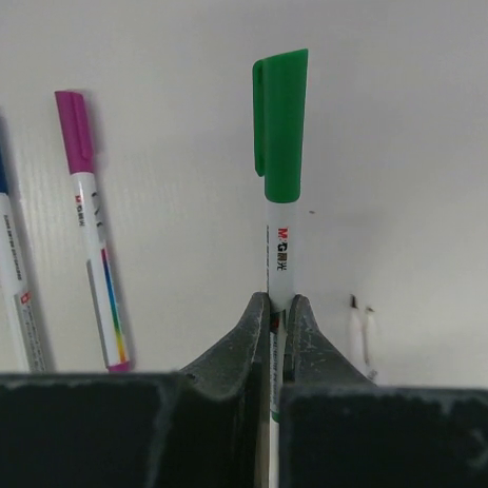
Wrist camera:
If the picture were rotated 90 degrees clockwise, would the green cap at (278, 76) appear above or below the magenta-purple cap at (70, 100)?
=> below
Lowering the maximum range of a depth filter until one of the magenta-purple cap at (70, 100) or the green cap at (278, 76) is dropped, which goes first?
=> the magenta-purple cap
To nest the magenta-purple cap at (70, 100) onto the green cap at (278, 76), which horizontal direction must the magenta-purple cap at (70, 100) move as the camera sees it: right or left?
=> right
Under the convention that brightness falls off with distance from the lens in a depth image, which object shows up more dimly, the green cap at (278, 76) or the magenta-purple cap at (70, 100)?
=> the magenta-purple cap
